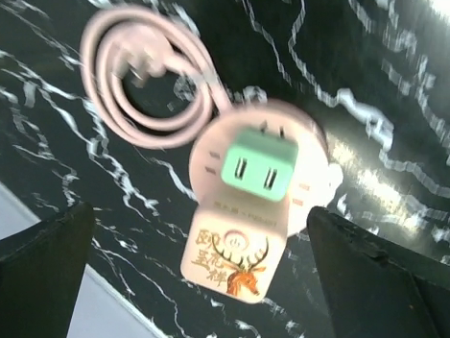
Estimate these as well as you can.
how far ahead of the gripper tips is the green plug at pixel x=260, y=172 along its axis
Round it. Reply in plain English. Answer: The forward distance from the fingertips along the gripper's pointing direction to the green plug at pixel x=260, y=172 is 5cm.
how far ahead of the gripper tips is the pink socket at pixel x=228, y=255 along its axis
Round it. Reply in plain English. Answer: The forward distance from the fingertips along the gripper's pointing direction to the pink socket at pixel x=228, y=255 is 2cm.
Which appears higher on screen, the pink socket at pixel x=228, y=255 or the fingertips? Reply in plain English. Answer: The fingertips are higher in the shot.
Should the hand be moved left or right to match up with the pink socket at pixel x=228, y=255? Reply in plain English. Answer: The lateral correction needed for the pink socket at pixel x=228, y=255 is to the right.
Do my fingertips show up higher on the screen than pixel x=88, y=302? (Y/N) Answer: Y.
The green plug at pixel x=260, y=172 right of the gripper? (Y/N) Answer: Y
